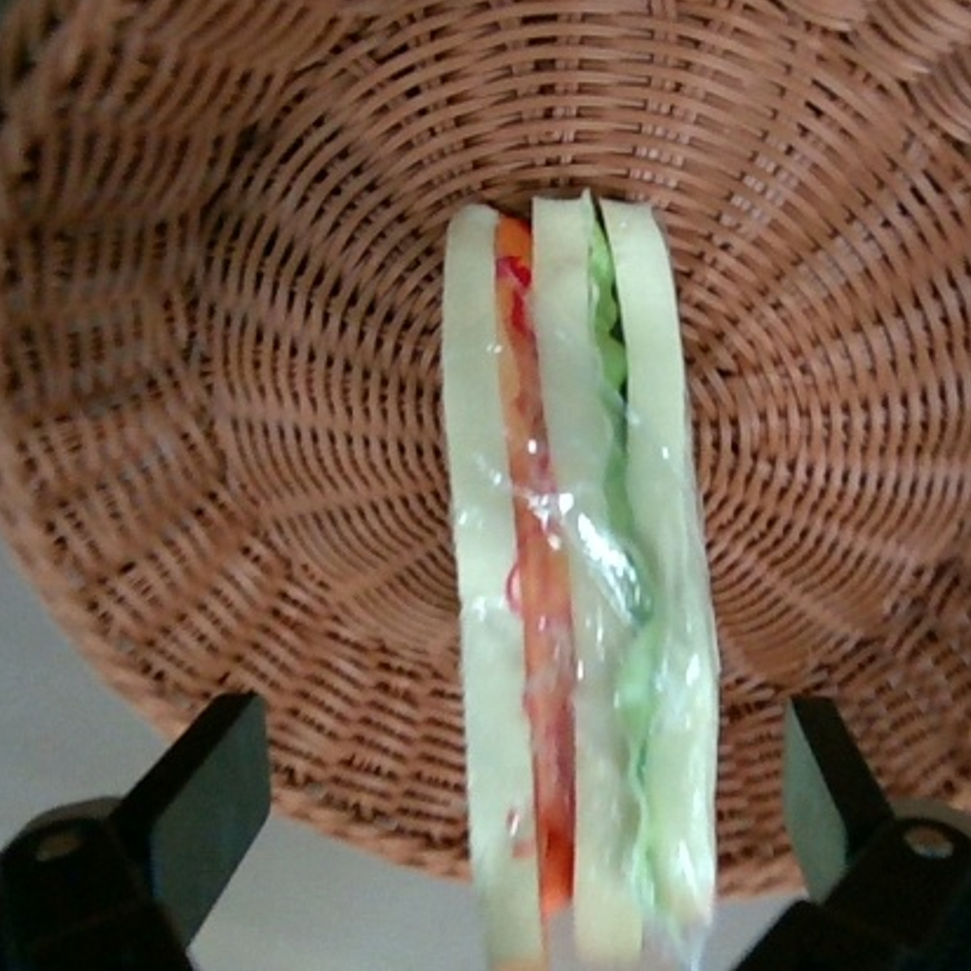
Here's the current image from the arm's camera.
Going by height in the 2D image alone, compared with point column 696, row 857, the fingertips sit higher.
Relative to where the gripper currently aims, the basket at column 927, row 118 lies 8.4cm to the right and 11.1cm up.
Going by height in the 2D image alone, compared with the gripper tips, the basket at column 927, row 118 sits higher.
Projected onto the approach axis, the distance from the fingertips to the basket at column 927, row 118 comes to 5.5cm.
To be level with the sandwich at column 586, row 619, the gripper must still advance 1.5cm.
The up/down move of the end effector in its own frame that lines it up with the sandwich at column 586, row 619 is 1.1cm up.
